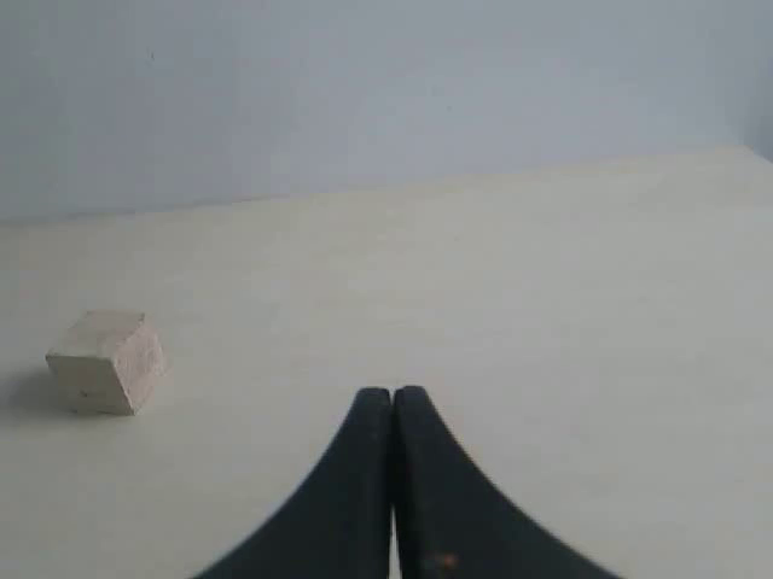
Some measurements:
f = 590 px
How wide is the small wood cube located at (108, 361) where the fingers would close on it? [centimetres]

~7 cm.

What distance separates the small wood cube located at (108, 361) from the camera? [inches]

~15 in.

